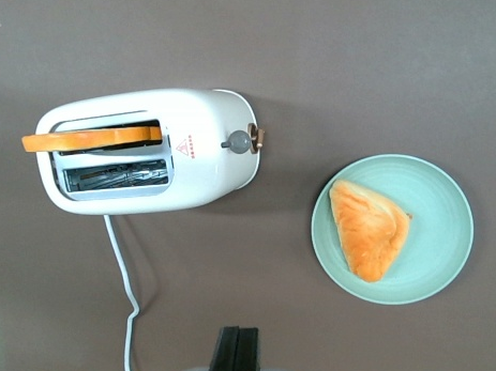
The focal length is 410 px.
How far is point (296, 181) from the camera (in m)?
0.565
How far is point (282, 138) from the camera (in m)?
0.558
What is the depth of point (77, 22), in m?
0.595
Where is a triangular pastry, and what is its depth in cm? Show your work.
Location: (373, 225)
Opposite edges: (335, 218), (400, 251)
Apparent size = sqrt((400 - 335)**2 + (251 - 218)**2) = 73 px
Real size ~ 9.5 cm
Depth = focal length * real size / apparent size = 410 * 9.5 / 73 = 53.4 cm
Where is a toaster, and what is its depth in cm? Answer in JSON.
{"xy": [159, 150], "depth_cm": 43.2}
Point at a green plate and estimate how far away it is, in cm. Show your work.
Location: (437, 248)
Opposite edges: (312, 229), (472, 229)
Apparent size = 472 - 312 = 160 px
Real size ~ 20.1 cm
Depth = focal length * real size / apparent size = 410 * 20.1 / 160 = 51.5 cm
